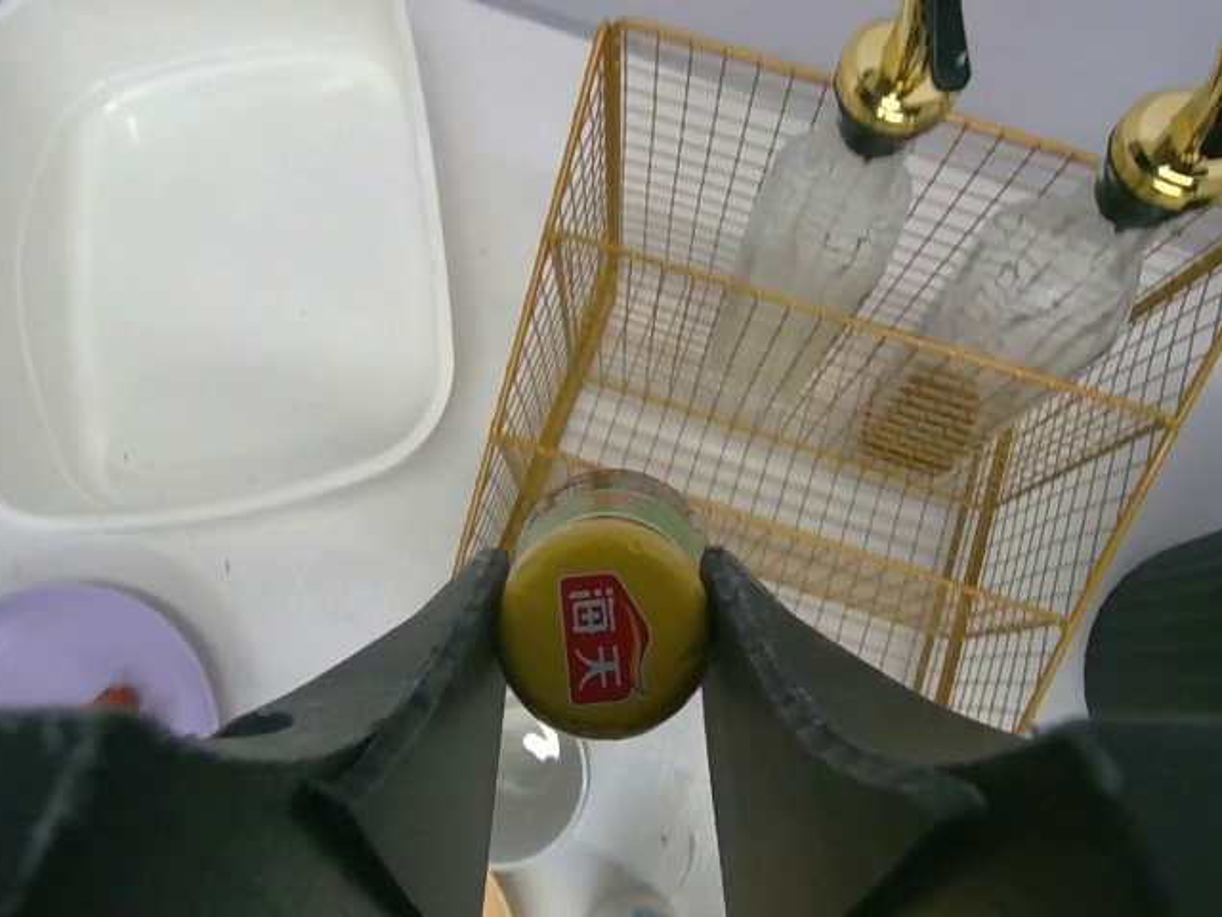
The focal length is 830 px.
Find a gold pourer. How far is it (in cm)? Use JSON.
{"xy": [902, 67], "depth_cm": 22.6}
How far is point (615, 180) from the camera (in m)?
0.415
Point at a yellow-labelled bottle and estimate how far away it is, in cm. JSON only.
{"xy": [604, 606], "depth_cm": 11.8}
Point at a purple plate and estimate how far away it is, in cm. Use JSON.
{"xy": [54, 644], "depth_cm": 48.2}
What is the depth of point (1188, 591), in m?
0.406
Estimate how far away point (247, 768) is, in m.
0.043
